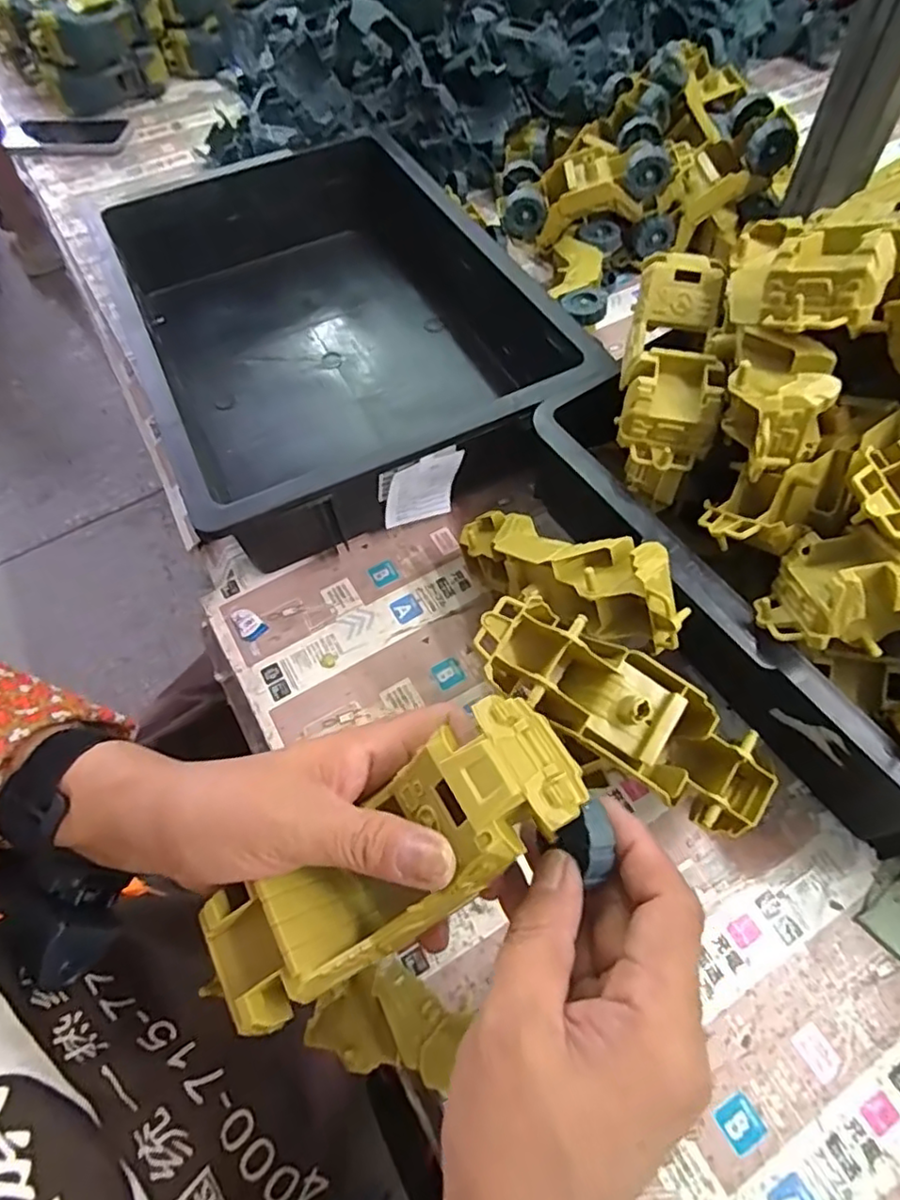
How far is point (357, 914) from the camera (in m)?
0.226
